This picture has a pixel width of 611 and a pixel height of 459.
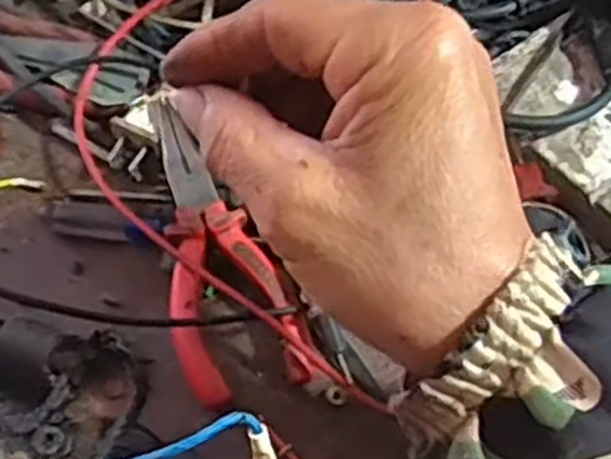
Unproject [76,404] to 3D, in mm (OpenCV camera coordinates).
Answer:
(-77, 59, 287)

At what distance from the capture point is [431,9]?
224 mm

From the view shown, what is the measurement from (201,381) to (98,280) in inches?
3.06

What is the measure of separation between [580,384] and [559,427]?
0.013 metres

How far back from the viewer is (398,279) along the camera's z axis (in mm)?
221

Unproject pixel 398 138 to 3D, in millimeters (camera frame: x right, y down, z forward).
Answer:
(24, -23, 222)

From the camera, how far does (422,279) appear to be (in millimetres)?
221

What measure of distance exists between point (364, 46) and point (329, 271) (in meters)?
0.058

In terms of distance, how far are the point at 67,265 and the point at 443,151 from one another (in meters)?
0.235

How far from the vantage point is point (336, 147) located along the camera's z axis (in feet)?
0.762

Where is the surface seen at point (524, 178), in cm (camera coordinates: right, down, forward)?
(10.0, -2.2, 39.6)

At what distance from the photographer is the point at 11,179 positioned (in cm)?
43.1

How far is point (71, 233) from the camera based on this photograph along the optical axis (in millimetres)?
410

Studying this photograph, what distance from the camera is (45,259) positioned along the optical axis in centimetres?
40.4

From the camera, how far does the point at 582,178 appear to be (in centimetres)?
38.7

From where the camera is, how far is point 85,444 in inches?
10.86
